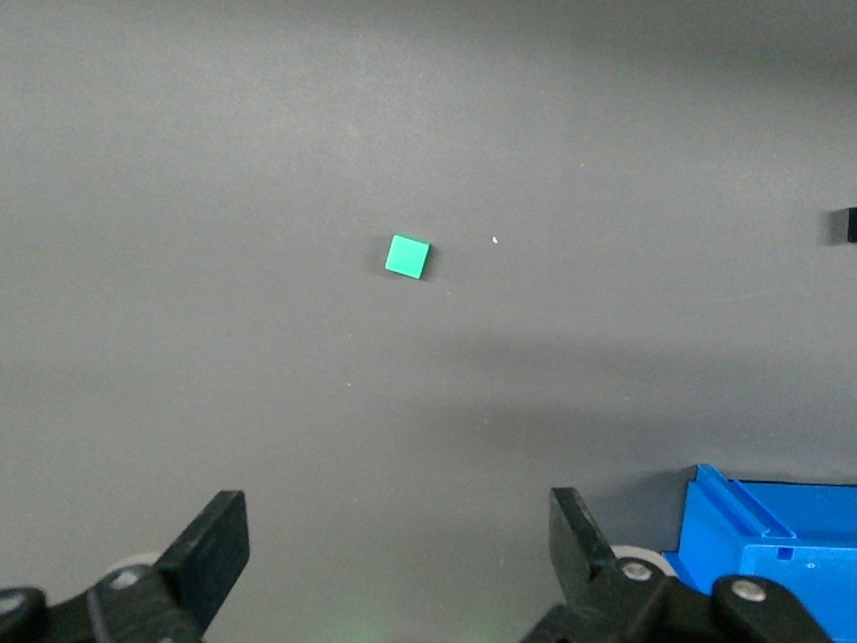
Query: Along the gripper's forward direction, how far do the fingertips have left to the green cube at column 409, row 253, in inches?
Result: approx. 15.2 in
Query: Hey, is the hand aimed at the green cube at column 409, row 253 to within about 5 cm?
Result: nope
